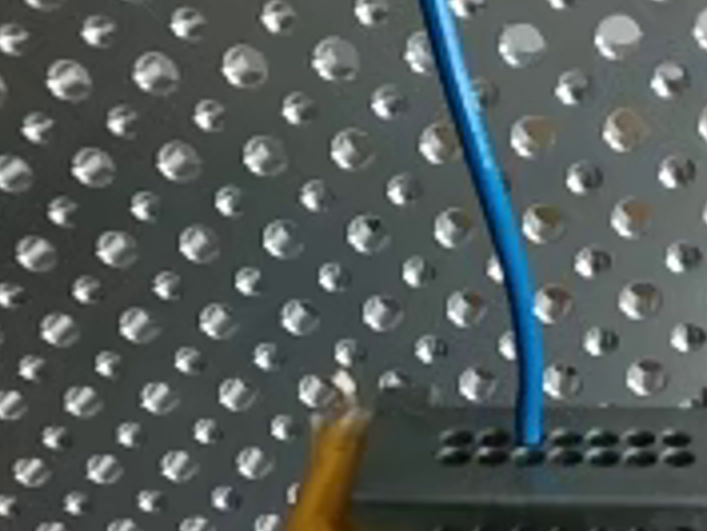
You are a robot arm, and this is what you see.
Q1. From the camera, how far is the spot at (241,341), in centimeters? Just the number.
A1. 29

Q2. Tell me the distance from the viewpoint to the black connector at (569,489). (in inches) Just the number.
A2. 4

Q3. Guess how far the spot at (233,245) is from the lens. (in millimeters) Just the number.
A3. 284

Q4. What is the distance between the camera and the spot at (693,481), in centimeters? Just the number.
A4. 11

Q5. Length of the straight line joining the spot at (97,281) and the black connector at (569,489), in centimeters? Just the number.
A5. 21

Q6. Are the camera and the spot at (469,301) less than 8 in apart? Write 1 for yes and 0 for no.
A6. 0

